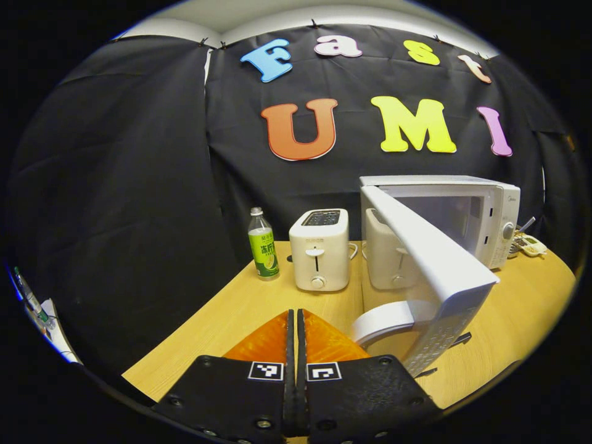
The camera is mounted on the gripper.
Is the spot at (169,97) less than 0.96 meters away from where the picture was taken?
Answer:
yes
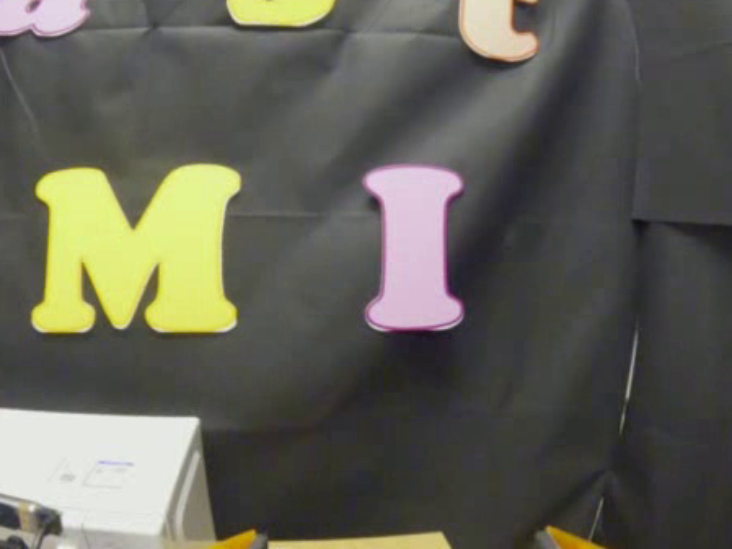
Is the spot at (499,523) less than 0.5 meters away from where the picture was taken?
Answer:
no
